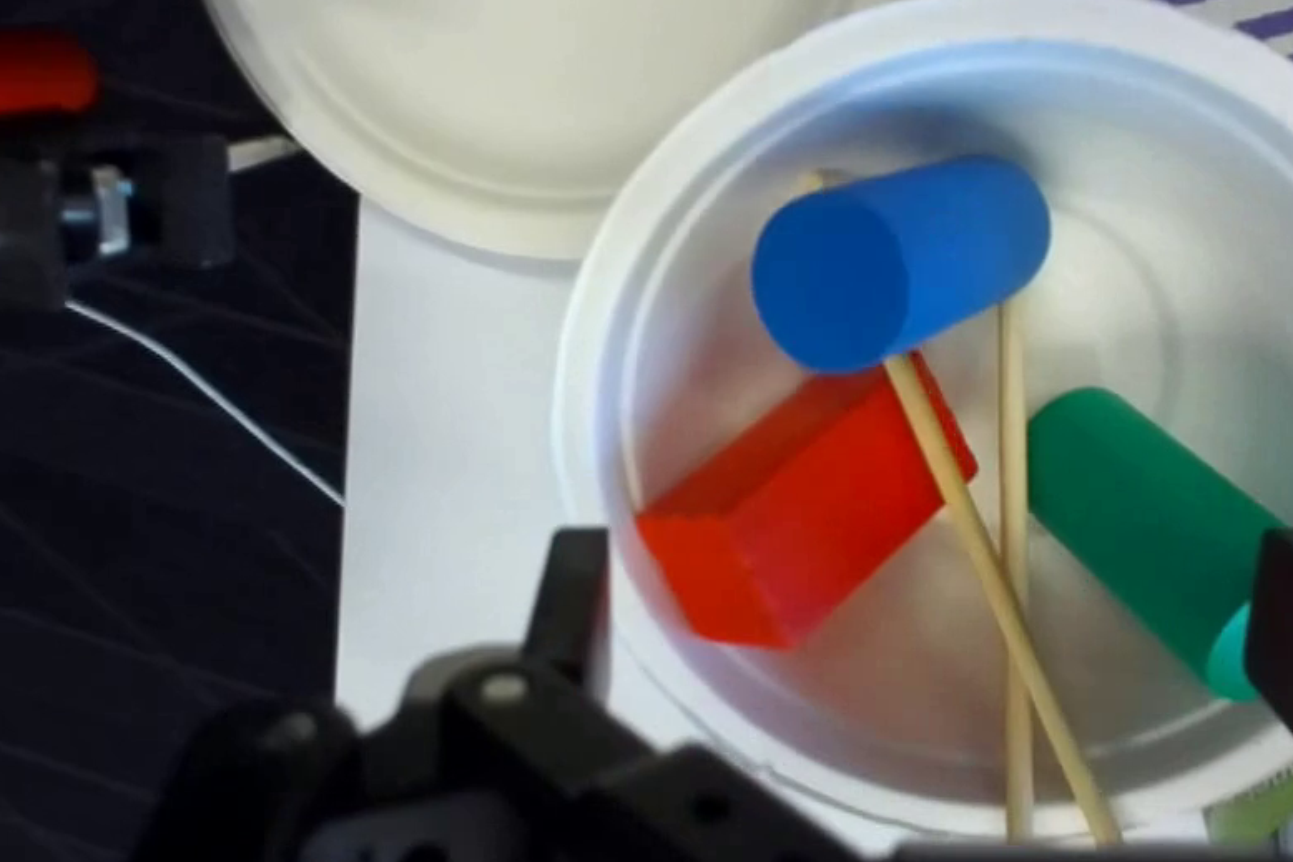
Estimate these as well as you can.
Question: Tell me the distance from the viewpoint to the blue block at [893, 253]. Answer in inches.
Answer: 7.2

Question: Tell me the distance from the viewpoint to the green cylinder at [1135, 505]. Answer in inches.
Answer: 8.5

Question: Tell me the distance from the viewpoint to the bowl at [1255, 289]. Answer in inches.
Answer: 9.0

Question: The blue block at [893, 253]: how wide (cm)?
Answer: 2.7

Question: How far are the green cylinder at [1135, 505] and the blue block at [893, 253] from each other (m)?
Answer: 0.071

